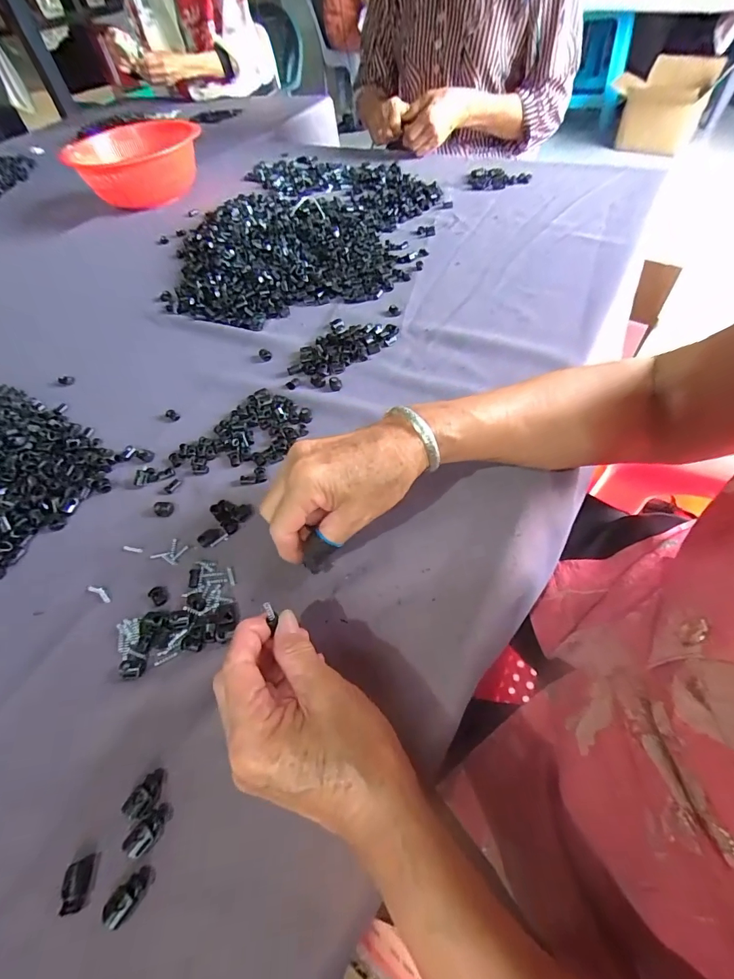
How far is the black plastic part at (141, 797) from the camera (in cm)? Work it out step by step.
Opposite edges: (165, 770), (124, 815)
Real span ≈ 3.6 cm
Span in the image = sqrt((165 - 124)^2 + (815 - 770)^2) = 61 px
Focal length ≈ 420 px
Distance from the camera = focal length * real span / span in the image = 420 * 3.6 / 61 = 24.8 cm
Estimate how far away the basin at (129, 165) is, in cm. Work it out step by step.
Opposite edges: (59, 159), (200, 131)
Real span ≈ 27.2 cm
Span in the image = sqrt((200 - 59)^2 + (159 - 131)^2) = 144 px
Distance from the camera = focal length * real span / span in the image = 420 * 27.2 / 144 = 79.3 cm
